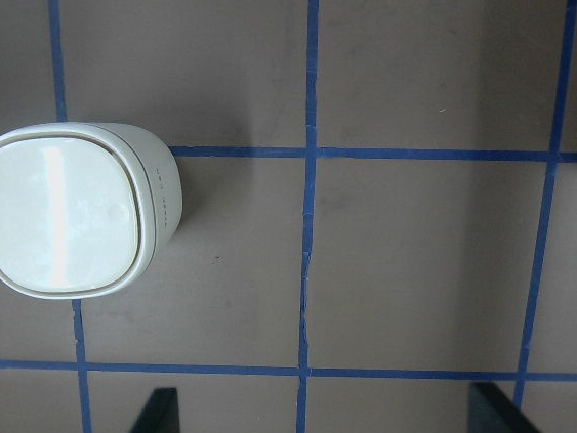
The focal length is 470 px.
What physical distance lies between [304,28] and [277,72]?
0.047 meters

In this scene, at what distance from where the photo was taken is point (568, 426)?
525 mm

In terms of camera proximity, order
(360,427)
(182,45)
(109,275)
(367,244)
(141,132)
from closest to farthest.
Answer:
1. (109,275)
2. (141,132)
3. (182,45)
4. (367,244)
5. (360,427)

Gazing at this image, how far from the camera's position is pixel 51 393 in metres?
0.529

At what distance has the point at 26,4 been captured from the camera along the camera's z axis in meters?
0.436

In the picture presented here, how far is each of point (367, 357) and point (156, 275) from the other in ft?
0.793

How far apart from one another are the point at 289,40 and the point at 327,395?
1.223ft

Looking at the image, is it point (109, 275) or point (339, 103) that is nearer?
point (109, 275)

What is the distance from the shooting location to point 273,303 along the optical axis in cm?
49.9

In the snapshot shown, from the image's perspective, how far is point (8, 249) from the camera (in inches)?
13.73

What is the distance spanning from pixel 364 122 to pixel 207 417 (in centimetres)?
36.4

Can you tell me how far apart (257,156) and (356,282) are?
0.165 m

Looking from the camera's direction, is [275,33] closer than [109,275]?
No

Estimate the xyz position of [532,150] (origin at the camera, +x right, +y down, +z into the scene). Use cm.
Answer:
(23.6, -6.4, 45.8)

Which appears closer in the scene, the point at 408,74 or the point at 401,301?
the point at 408,74

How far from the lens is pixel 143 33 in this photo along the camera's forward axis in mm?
441

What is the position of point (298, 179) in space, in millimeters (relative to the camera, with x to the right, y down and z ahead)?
(10, -37, 469)

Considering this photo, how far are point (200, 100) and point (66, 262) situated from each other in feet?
0.642

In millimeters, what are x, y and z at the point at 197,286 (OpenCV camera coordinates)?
(-96, 73, 497)

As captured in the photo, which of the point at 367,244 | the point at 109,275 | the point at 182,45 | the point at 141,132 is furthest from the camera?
the point at 367,244

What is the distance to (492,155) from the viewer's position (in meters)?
0.460

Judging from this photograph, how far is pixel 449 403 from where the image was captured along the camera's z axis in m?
0.521

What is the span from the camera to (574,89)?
444 millimetres
